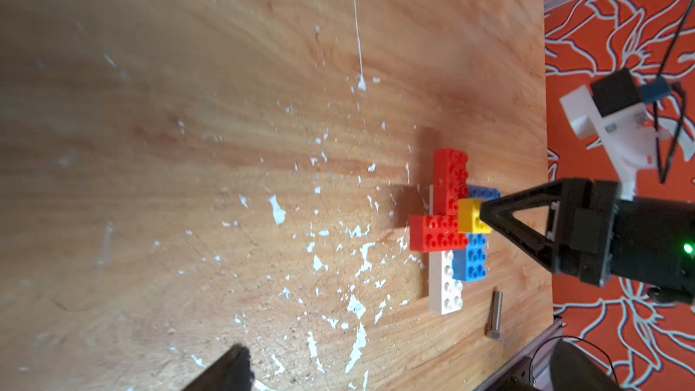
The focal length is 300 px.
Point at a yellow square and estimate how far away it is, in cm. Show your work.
Location: (471, 224)
Opposite edges: (475, 199), (475, 233)
Span in the image = 233 - 199 = 34 px
Physical span ≈ 3.3 cm
Depth = focal length * physical span / span in the image = 300 * 3.3 / 34 = 29.1 cm
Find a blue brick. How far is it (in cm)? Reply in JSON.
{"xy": [469, 259], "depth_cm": 32.4}
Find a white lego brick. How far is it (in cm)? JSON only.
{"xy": [445, 288], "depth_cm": 32.2}
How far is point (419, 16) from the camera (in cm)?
35.2
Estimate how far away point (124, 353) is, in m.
0.158
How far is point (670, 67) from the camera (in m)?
0.570
